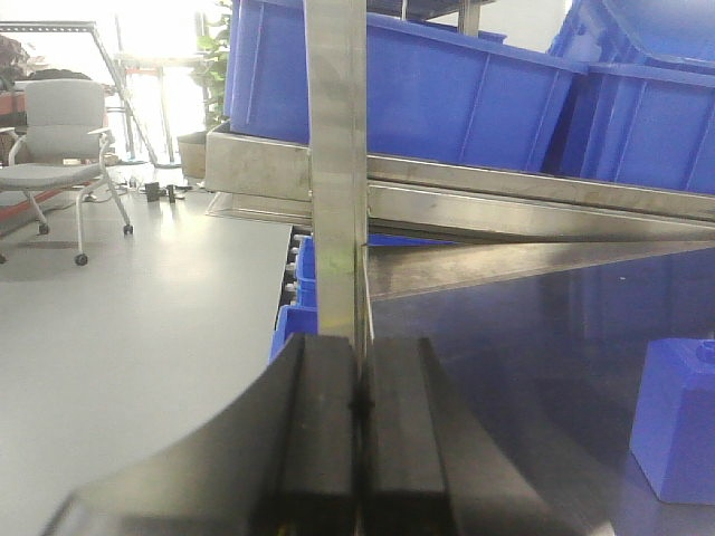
* **point-to-point distance pixel <530, 402>–pixel <186, 418> (m):** 1.26
* **pixel <530, 402> depth (m):** 0.35
* **dist pixel <310, 173> to pixel <172, 356> (m):** 1.28
* **camera range to pixel <127, 235> (m):** 2.79
* **foreground pick, pixel <172, 356> vs pixel <310, 173>:** pixel <310, 173>
* **lens-to-pixel <43, 388> distance (m):** 1.57
